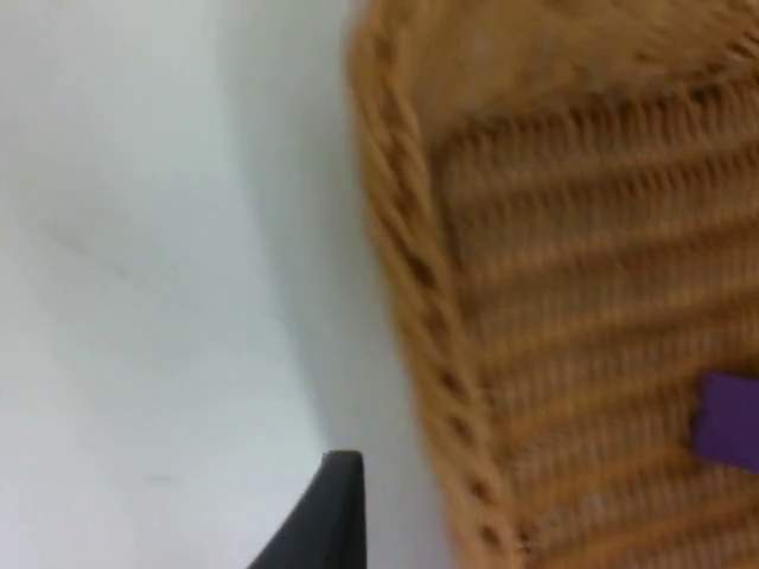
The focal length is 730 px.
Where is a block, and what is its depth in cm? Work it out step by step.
Position in the image: (726, 421)
Endpoints: (725, 373), (725, 464)
Size in pixels = 464 - 373 = 91 px
Real size: about 3.1 cm
Distance from the camera = focal length * real size / size in pixels = 730 * 3.1 / 91 = 24.9 cm
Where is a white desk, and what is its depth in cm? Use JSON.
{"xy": [142, 296], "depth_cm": 21.1}
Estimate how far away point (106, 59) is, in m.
0.204
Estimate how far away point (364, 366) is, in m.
0.230
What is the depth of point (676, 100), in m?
0.247
